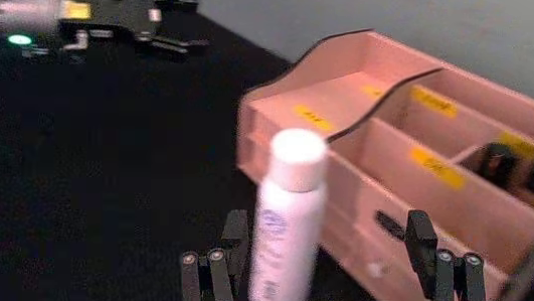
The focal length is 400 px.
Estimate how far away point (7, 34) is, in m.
0.384
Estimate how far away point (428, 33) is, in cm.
51.8
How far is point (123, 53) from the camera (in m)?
0.668
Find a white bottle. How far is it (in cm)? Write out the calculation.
Pixel: (293, 191)
Edges: (255, 218), (321, 225)
Span in pixels = sqrt((321 - 255)**2 + (225 - 218)**2) = 66 px
Physical span ~ 4.3 cm
Distance from the camera = focal length * physical span / span in pixels = 400 * 4.3 / 66 = 26.1 cm
